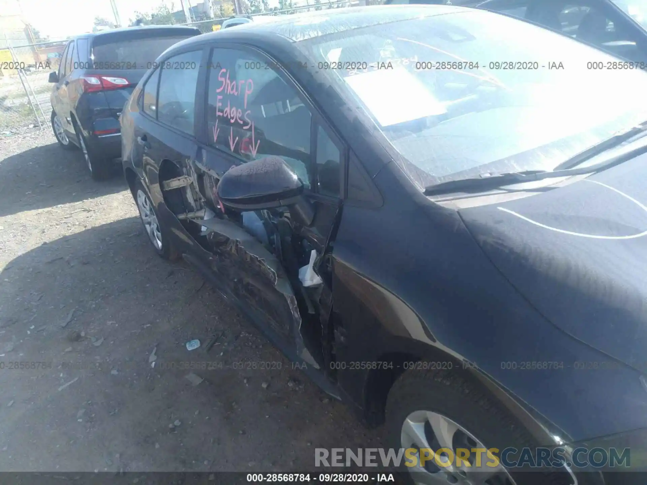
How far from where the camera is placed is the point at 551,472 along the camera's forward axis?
129 centimetres

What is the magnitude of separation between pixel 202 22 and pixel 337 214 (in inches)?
597

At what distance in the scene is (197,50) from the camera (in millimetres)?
2891

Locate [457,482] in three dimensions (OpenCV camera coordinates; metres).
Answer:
(0.46, 0.82, 1.66)

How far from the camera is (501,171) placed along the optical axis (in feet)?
5.68

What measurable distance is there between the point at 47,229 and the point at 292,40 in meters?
4.44

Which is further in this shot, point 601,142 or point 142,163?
point 142,163

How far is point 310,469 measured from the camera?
231 cm

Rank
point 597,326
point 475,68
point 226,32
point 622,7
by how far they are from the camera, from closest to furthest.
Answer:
point 597,326
point 475,68
point 226,32
point 622,7

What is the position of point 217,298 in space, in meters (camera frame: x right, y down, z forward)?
(-0.80, 0.43, 3.70)

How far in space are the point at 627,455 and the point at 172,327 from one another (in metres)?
2.92

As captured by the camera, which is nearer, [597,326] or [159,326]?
[597,326]

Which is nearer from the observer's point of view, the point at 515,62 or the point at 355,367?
the point at 355,367

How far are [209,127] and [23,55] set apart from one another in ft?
108

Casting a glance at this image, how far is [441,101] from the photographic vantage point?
2092 millimetres

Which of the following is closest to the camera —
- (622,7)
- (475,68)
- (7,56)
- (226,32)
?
(475,68)

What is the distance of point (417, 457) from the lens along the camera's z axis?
1.78 m

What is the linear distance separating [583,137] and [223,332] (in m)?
2.44

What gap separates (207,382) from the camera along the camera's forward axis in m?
2.91

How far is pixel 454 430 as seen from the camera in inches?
61.3

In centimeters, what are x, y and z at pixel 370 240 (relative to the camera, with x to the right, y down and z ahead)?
(16, -1, 169)

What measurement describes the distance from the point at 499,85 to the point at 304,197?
105 cm

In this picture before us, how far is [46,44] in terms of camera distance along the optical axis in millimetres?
11352
